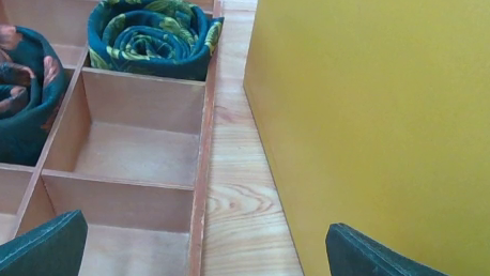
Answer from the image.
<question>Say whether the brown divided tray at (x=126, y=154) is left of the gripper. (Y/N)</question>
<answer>Y.</answer>
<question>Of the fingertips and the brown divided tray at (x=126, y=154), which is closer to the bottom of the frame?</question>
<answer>The fingertips.</answer>
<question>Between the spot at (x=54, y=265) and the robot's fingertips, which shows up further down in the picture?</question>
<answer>The spot at (x=54, y=265).</answer>
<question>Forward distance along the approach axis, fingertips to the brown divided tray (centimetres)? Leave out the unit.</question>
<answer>11.3</answer>
